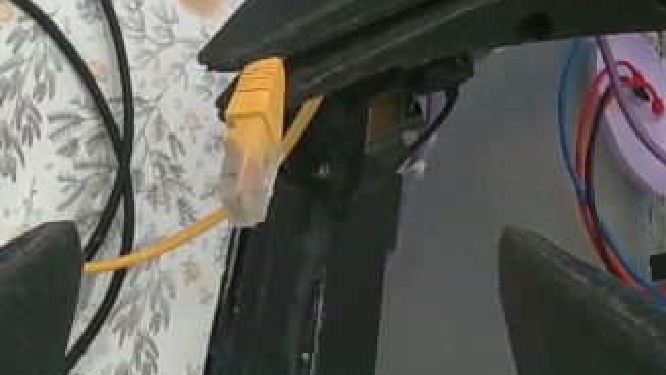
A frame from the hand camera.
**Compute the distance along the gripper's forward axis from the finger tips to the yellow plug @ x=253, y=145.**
2.5 cm

